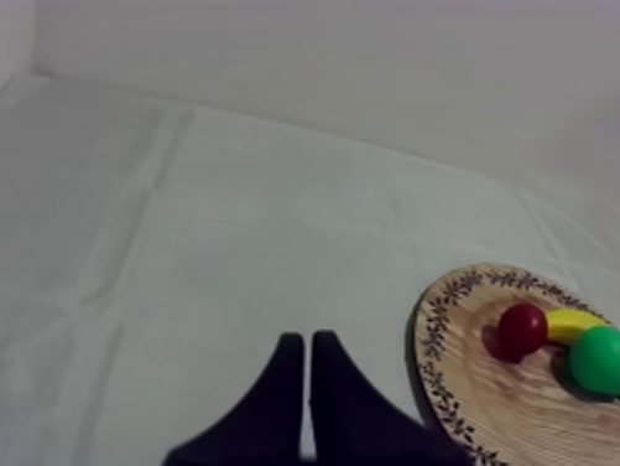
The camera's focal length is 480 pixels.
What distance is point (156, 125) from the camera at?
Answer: 22.7 inches.
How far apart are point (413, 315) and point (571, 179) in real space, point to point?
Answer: 20.3 inches.
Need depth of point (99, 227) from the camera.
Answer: 15.8 inches.
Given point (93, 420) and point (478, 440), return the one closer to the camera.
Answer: Point (93, 420).
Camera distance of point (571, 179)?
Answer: 29.4 inches.
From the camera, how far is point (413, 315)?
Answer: 16.6 inches.
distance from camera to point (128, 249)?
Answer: 15.4 inches.
